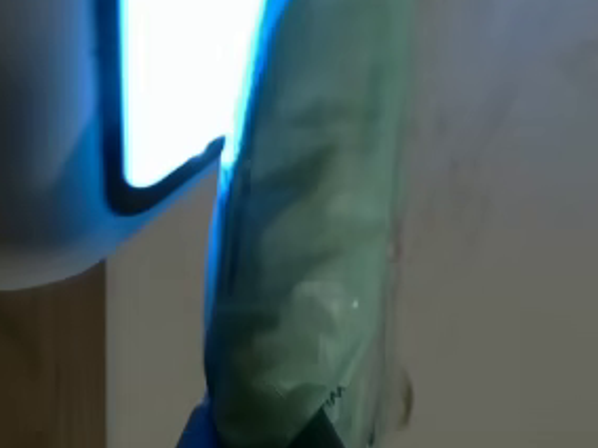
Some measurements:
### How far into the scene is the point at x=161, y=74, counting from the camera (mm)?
117 mm

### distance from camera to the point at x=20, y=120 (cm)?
9.7 cm

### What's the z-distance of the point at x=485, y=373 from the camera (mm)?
330 mm

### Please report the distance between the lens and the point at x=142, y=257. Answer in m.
0.346 m

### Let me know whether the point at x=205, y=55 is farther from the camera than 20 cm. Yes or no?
no

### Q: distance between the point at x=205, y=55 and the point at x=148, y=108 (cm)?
1.8 cm

